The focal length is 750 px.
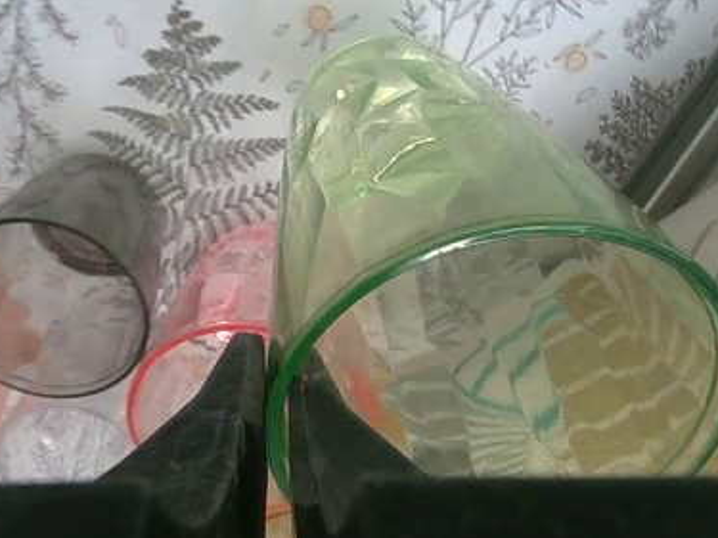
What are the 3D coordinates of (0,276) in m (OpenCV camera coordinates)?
(-0.141, 0.003, 0.280)

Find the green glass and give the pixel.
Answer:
(489, 278)

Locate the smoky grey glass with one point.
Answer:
(43, 301)

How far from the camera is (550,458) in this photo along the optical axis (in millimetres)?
168

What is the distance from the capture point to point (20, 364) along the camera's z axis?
10.38 inches

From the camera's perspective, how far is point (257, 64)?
28.1 centimetres

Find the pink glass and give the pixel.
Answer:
(211,357)

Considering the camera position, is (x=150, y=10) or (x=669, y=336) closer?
(x=669, y=336)

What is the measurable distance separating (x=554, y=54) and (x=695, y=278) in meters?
0.171

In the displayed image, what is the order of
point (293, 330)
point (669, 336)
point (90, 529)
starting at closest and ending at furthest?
point (90, 529) < point (293, 330) < point (669, 336)

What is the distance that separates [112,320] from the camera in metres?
0.287

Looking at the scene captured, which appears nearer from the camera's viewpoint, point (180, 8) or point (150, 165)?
point (180, 8)

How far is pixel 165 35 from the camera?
0.274 meters

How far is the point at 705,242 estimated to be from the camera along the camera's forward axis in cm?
24.6

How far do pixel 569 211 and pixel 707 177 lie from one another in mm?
216

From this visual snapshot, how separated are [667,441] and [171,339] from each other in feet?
0.478

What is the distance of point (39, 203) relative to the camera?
9.25 inches

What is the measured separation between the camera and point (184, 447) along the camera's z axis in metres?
0.088

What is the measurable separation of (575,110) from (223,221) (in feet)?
0.482

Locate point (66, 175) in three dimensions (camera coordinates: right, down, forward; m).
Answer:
(-0.109, -0.035, 0.268)
